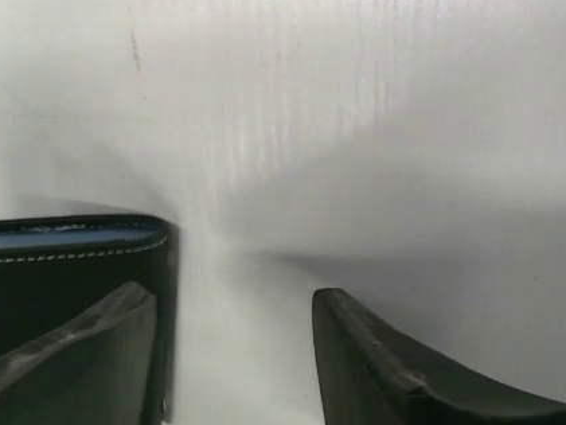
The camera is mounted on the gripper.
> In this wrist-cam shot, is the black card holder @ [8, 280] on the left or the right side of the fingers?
Left
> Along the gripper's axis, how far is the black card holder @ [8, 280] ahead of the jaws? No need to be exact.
1cm
